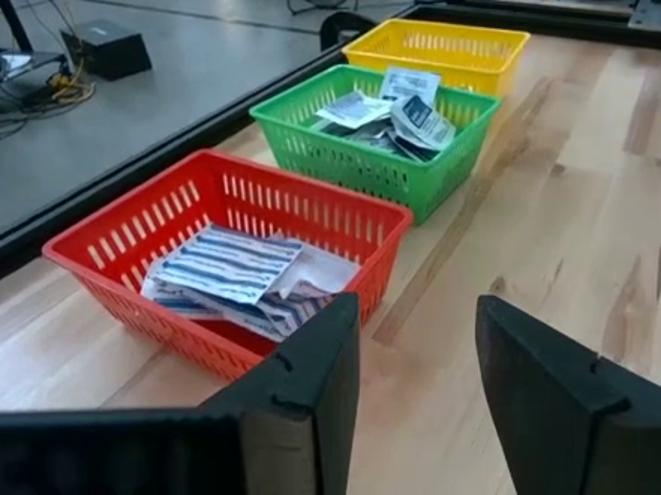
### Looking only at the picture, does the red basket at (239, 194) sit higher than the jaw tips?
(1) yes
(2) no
1

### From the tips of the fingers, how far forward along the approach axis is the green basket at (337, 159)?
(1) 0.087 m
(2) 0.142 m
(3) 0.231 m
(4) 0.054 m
3

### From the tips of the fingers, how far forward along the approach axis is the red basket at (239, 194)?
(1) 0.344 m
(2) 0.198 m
2

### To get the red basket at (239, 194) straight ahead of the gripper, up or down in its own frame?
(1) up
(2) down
2

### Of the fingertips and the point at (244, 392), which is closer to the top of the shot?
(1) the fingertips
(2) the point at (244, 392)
1

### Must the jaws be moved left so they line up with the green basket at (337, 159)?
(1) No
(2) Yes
2

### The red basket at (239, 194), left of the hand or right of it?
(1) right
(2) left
2

